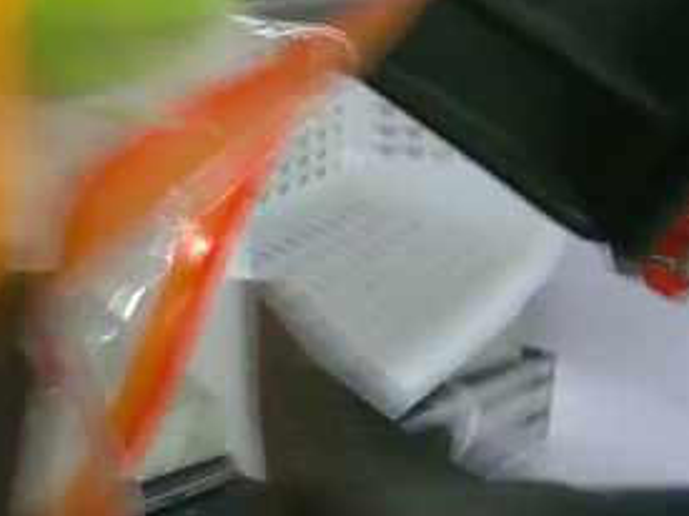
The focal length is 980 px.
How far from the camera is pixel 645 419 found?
80.5 centimetres

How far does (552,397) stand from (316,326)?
48.7 centimetres

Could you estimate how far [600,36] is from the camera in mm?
171

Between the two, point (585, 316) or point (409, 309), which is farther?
point (585, 316)

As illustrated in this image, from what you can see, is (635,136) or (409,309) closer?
(635,136)

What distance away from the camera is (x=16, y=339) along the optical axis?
124mm

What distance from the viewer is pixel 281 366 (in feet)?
0.365

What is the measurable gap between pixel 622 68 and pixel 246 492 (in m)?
0.362

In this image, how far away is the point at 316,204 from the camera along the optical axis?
48.2cm

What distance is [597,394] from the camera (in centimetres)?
82.2

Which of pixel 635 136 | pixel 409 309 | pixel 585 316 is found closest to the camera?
pixel 635 136

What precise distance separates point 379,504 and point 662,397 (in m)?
0.767

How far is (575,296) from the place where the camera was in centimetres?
82.3

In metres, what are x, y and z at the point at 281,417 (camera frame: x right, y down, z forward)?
(-0.007, 0.017, 0.106)

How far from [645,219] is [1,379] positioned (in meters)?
0.107

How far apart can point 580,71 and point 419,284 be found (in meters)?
0.272

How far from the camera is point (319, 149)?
485 millimetres

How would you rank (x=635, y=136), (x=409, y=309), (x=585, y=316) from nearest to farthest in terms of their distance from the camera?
(x=635, y=136) < (x=409, y=309) < (x=585, y=316)

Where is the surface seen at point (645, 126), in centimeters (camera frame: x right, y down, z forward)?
(4.9, -2.2, 17.2)

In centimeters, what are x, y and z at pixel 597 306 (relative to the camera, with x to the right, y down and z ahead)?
(19.4, 3.7, 81.5)

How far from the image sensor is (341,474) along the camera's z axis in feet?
0.264
